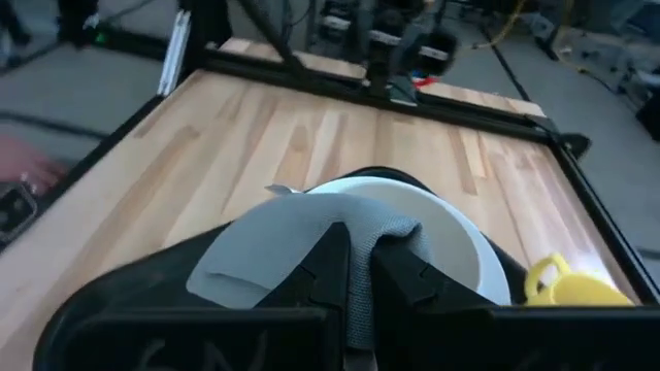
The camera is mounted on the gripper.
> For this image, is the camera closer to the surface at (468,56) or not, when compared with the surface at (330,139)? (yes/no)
no
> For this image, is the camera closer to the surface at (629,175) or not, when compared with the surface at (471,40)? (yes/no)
yes
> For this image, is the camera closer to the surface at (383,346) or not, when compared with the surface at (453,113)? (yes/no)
yes
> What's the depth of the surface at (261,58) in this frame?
27.6 inches
